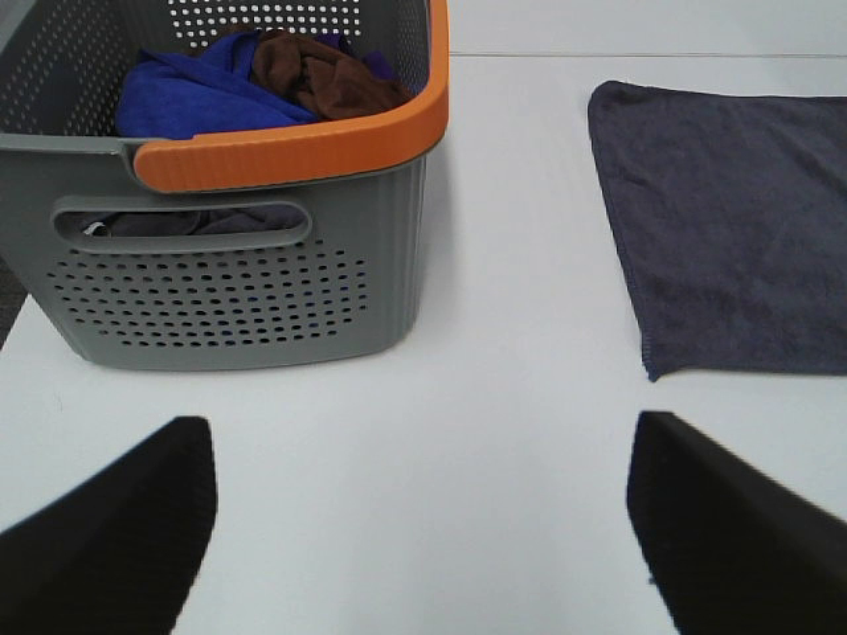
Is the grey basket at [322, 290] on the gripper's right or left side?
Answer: left
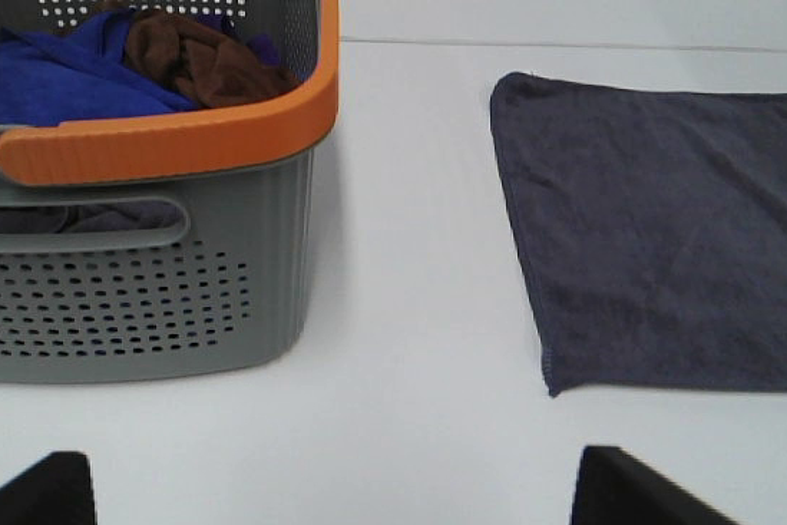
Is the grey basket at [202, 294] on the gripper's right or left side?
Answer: left
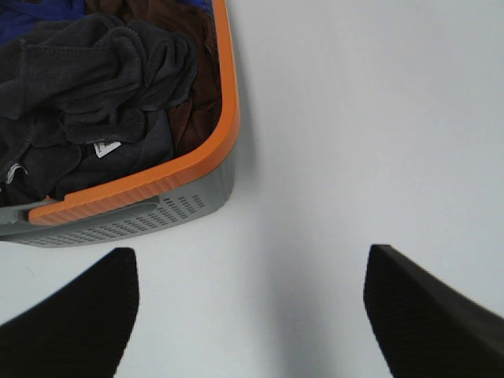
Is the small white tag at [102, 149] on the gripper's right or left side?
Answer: left
